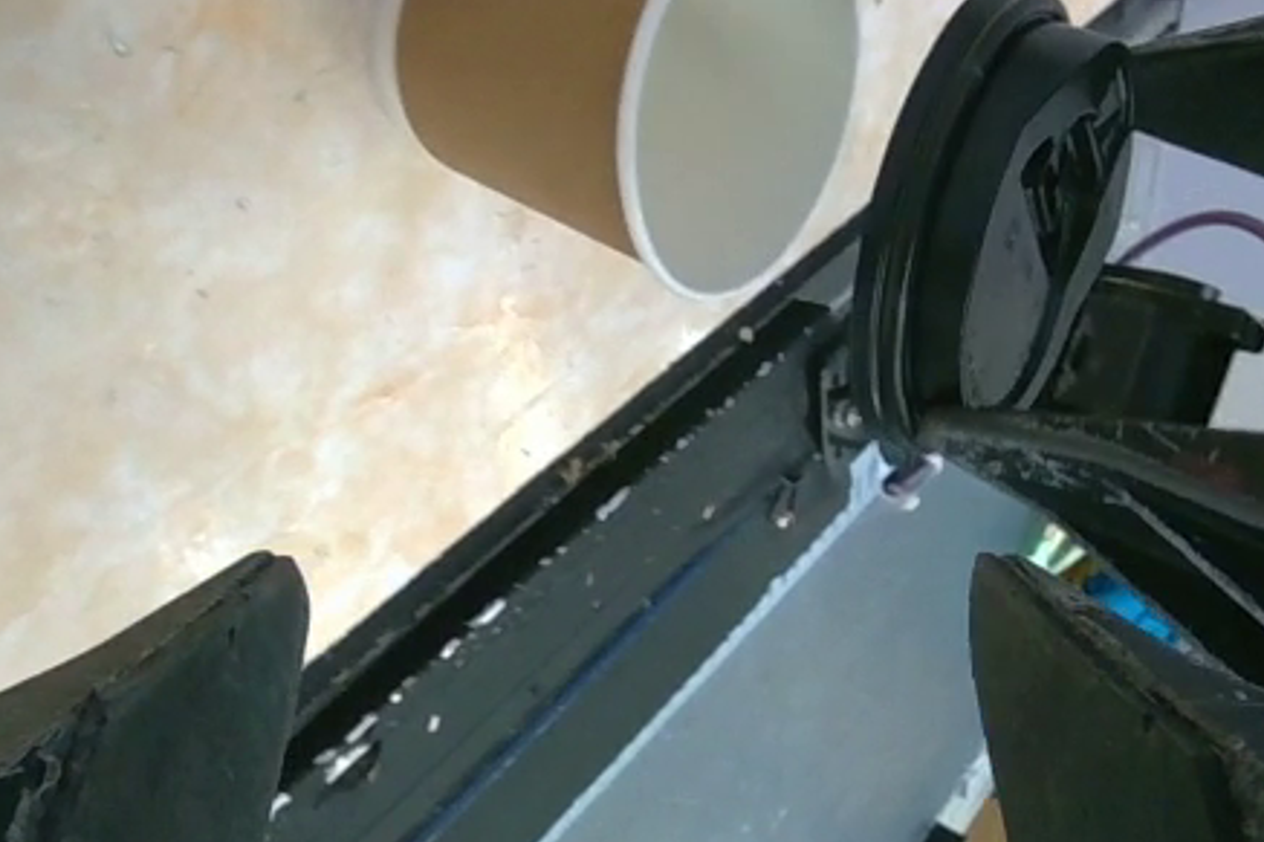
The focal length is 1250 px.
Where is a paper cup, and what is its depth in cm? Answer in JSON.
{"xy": [617, 67], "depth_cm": 23.9}
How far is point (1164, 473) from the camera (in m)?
0.188
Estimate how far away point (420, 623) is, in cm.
38.9
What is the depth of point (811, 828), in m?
0.708
